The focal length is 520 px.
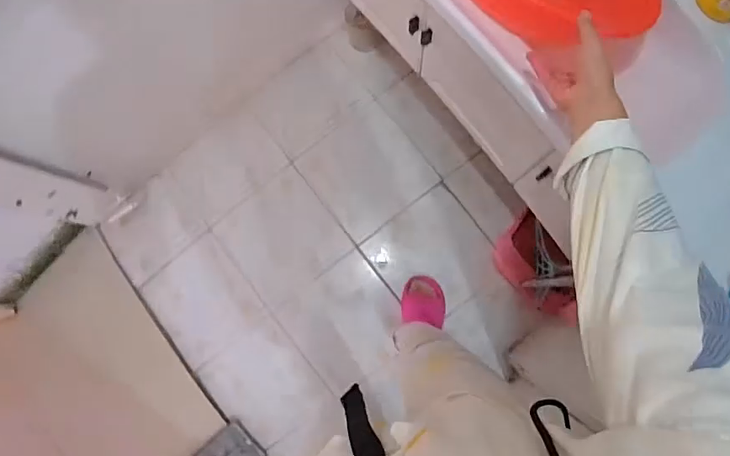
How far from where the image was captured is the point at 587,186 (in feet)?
1.356

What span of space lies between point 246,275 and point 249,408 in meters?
0.373

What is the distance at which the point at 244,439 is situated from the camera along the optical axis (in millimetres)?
1288

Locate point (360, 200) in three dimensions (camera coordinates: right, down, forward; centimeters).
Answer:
(-1.3, -7.6, 141.9)

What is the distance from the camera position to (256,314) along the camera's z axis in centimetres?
138.8

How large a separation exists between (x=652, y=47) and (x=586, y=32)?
14.68 inches

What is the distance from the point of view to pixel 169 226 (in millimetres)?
1427

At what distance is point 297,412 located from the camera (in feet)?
4.316

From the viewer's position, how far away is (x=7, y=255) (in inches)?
50.10

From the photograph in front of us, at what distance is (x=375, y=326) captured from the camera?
1355 mm

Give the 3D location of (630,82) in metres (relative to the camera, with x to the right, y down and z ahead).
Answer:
(0.465, -0.257, 0.797)

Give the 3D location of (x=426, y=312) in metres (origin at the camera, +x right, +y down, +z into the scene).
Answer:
(0.163, 0.225, 1.358)

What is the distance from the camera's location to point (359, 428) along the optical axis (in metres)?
0.535

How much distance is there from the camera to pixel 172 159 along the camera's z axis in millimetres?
1427

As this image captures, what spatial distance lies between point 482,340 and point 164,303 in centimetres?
91.1
